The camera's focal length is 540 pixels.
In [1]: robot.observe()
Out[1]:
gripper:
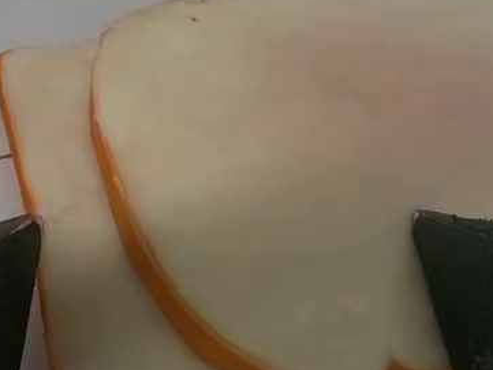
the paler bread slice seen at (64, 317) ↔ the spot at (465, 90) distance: 10.6 centimetres.
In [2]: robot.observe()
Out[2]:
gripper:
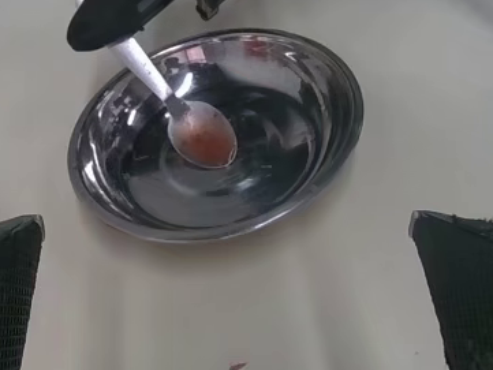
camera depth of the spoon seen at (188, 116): 26.9 centimetres.
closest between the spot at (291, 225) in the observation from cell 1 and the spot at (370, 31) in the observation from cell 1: The spot at (291, 225) in the observation from cell 1.
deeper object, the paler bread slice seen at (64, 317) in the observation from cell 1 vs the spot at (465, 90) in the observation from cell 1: The spot at (465, 90) in the observation from cell 1.
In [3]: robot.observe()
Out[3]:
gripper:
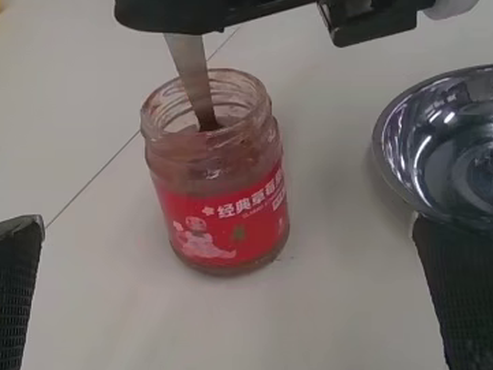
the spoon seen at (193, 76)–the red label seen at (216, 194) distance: 4.6 centimetres.
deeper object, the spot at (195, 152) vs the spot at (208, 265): The spot at (208, 265).
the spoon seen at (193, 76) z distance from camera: 20.7 centimetres.
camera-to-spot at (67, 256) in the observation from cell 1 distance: 9.4 centimetres.
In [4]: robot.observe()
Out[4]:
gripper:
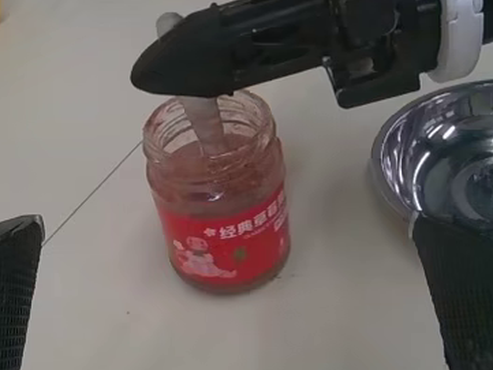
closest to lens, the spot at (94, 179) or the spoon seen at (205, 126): The spoon seen at (205, 126).
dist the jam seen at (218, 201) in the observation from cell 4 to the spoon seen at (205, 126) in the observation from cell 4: 3.0 centimetres.
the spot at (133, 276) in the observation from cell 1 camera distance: 9.4 centimetres.
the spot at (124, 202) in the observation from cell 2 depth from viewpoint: 24.5 centimetres.
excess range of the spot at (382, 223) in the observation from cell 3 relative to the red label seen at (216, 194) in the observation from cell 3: 5.3 centimetres.
